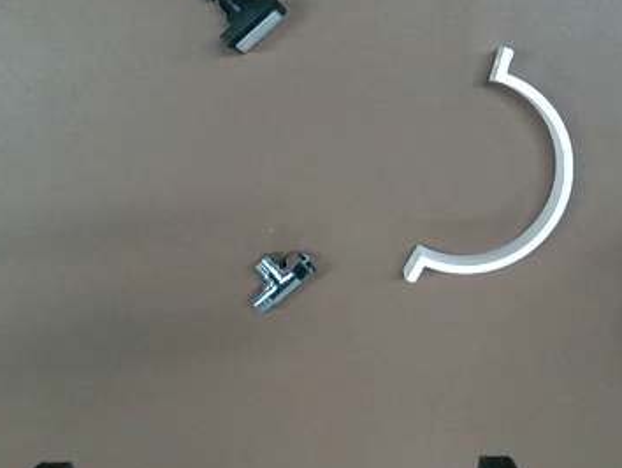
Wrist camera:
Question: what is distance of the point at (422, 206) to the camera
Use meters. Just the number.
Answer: 0.548

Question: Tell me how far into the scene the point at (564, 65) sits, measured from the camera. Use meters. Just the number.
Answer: 0.516

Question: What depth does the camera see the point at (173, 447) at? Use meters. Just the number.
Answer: 0.611

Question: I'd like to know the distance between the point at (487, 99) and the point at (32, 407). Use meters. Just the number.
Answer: 0.471

